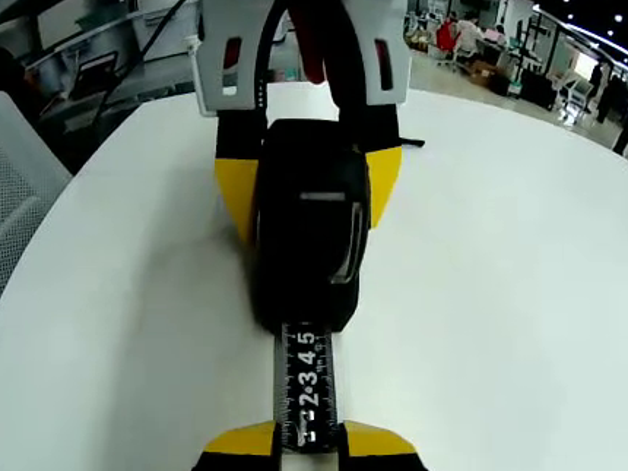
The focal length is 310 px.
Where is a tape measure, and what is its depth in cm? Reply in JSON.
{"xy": [305, 405], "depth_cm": 11.8}
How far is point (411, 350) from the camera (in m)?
0.153
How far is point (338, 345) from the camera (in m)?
0.155
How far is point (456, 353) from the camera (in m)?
0.152
